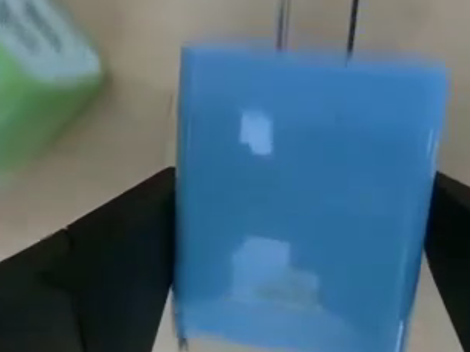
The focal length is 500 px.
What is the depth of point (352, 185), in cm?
8.3
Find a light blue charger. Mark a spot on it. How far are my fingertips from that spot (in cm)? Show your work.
Where the fingertips would meet: at (299, 190), depth ≈ 11.0 cm
Light blue charger: at (307, 137), depth ≈ 8.3 cm
Forward = object depth - fingertip depth = 8.3 - 11.0 = -2.7 cm
Right of the fingertips ≈ -0.1 cm
Down from the fingertips ≈ -1.3 cm
Distance = sqrt(forward^2 + right^2 + down^2) = sqrt((-2.7)^2 + (-0.1)^2 + (-1.3)^2) = 3.0 cm
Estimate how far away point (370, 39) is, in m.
0.10
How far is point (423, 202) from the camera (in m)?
0.08
